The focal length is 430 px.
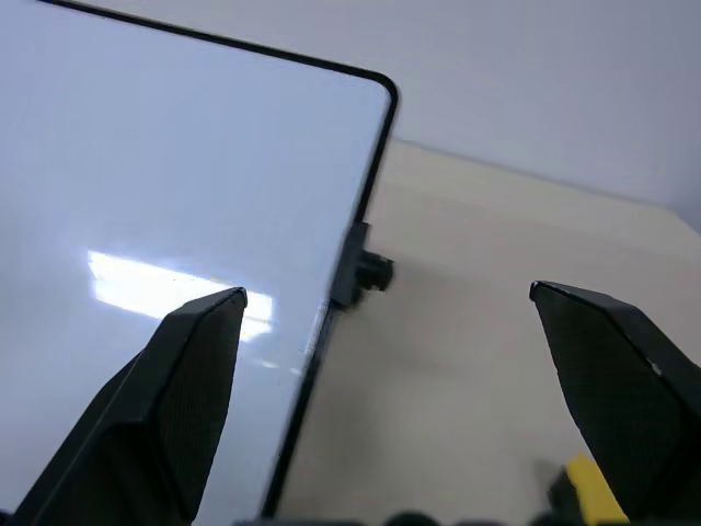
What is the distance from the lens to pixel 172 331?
0.074 m

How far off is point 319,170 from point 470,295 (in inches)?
6.23

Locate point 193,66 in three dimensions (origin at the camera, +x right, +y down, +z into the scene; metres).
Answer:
(-0.069, -0.090, 0.196)

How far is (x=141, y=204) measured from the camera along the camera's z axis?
0.565 feet

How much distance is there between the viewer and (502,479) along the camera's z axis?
0.192 m

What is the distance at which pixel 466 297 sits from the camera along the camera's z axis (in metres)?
0.287

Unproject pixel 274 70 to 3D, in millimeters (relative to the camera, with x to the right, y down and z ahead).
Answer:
(-32, -88, 196)

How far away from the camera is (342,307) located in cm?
16.4

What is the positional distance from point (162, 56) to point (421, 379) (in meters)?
0.201

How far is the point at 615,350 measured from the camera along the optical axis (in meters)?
0.074

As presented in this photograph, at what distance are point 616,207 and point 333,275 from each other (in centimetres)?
43.1

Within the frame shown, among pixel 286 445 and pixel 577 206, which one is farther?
pixel 577 206

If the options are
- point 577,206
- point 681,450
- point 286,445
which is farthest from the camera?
point 577,206

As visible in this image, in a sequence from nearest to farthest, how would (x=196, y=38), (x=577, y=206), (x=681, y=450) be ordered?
(x=681, y=450) < (x=196, y=38) < (x=577, y=206)

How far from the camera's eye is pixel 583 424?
8.4cm

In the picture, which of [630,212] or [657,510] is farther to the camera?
[630,212]

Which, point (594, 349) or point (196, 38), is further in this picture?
point (196, 38)

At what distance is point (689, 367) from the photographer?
2.61 inches

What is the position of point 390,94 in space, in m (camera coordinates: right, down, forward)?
(0.020, -0.075, 0.193)

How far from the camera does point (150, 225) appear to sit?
0.169m

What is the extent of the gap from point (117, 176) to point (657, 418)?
0.189m

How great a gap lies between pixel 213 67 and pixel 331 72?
0.178ft

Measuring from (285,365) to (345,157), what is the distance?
8.9 centimetres
